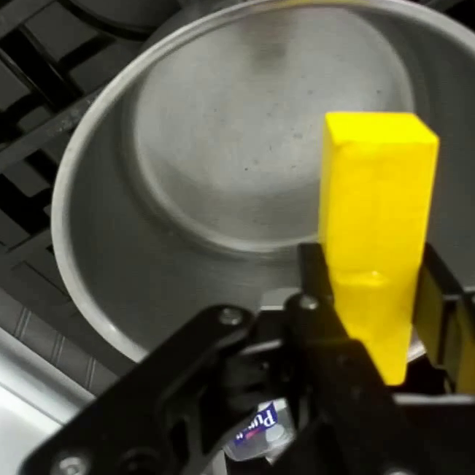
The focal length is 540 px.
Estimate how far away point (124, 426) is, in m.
0.087
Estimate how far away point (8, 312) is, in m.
0.446
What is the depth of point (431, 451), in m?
0.084
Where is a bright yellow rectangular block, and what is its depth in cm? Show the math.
Position in the image: (381, 145)
Edges: (319, 241), (422, 251)
Apparent size = sqrt((422 - 319)^2 + (251 - 241)^2) = 103 px
Real size ≈ 3.0 cm
Distance = focal length * real size / apparent size = 540 * 3.0 / 103 = 15.7 cm
